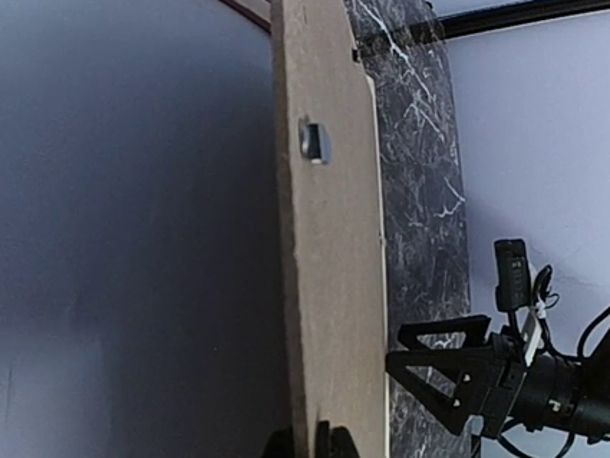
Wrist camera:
(1) Depth difference? point x=507, y=188 vs. point x=59, y=444. No need to be exact. Spell it out.
Solution: six hundred fourteen millimetres
(2) what depth is the pale sheet at x=96, y=244 at
No need to be exact. Spell it out.
Solution: one hundred eighty millimetres
(3) So is point x=449, y=236 further from the camera than 500 millimetres, would you say? Write 1 for yes and 0 for no.
Solution: 1
(4) Compute the depth difference, point x=368, y=65 minus point x=260, y=408. No need to be exact. Spell it out.
Solution: one hundred seventy-two millimetres
(5) From this vantage point, how far off is point x=582, y=112? No need to be exact. Spell it out.
Solution: seven hundred twelve millimetres
(6) What is the distance between the camera and point x=464, y=236? No need to be exact. Spell it out.
Solution: seven hundred eleven millimetres
